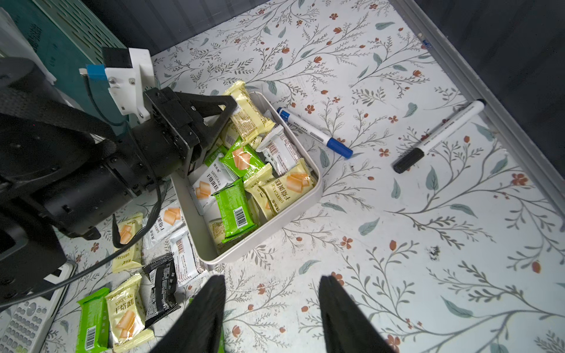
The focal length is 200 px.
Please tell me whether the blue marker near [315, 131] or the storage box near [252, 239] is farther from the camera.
blue marker

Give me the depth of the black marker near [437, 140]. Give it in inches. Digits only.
10.3

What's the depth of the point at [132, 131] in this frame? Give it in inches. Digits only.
7.8

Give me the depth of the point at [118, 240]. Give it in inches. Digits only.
12.9

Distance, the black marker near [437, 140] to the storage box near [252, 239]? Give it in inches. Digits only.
10.8

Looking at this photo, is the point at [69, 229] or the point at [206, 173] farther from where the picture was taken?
point at [206, 173]

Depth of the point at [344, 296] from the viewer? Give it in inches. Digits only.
3.0

